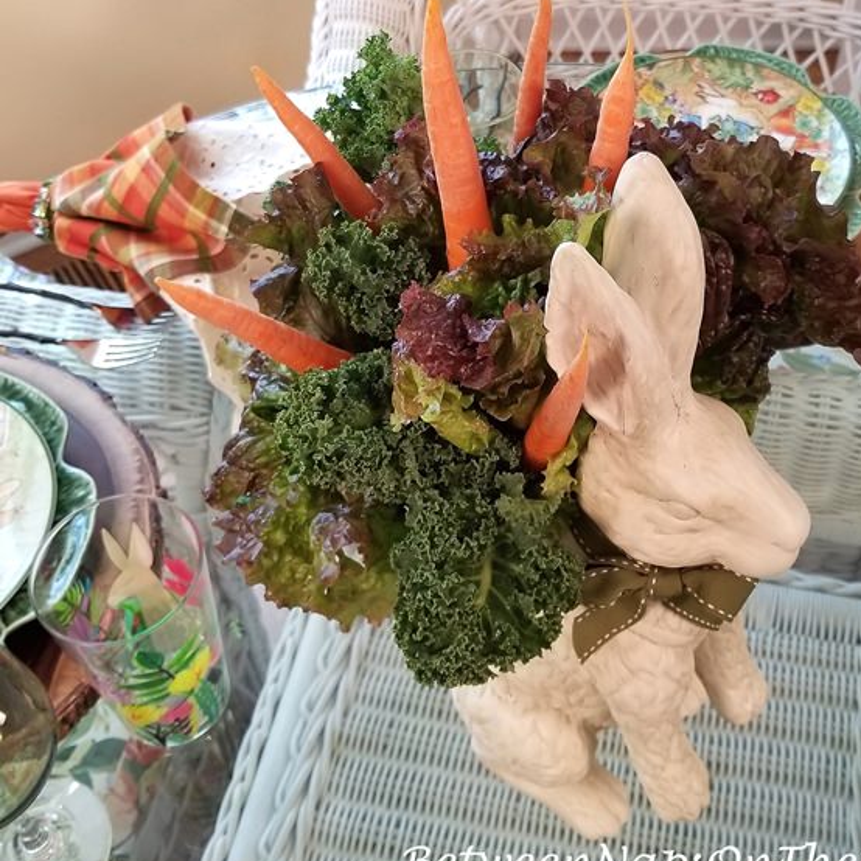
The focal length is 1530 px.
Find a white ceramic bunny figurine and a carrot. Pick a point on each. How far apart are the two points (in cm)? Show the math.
White ceramic bunny figurine: pixel (645, 513), depth ≈ 85.2 cm
Carrot: pixel (449, 132), depth ≈ 81.7 cm
Offset in the image plane ≈ 23.3 cm
Depth offset = 85.2 - 81.7 = 3.5 cm
Straight-line distance = √(offset in the image plane² + depth offset²) = √(23.3² + 3.5²) = 23.6 cm
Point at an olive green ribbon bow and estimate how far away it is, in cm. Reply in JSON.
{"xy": [644, 586], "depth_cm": 90.7}
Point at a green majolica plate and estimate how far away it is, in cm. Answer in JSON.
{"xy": [763, 111], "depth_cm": 160.3}
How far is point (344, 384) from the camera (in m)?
0.828
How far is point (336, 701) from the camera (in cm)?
130.0
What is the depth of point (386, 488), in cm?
82.9
